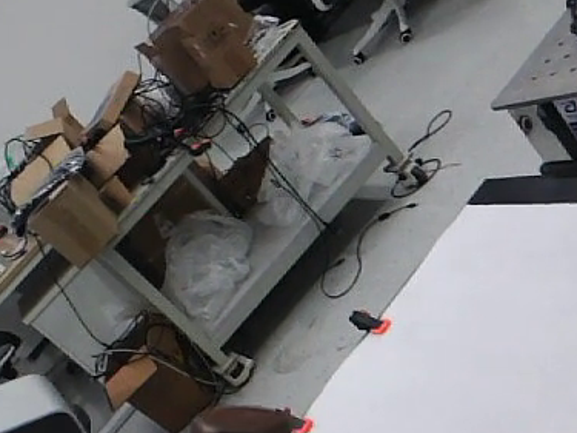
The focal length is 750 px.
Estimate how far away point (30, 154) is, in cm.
329.8
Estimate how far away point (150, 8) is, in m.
4.817
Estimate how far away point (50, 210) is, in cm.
234.3
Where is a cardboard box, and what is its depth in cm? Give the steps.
Pixel: (76, 221)
Endpoints: (51, 197), (106, 246)
Apparent span = sqrt((106 - 51)^2 + (246 - 197)^2) = 74 px
Actual span ≈ 22.7 cm
Distance from the camera = focal length * actual span / apparent span = 750 * 22.7 / 74 = 230.1 cm
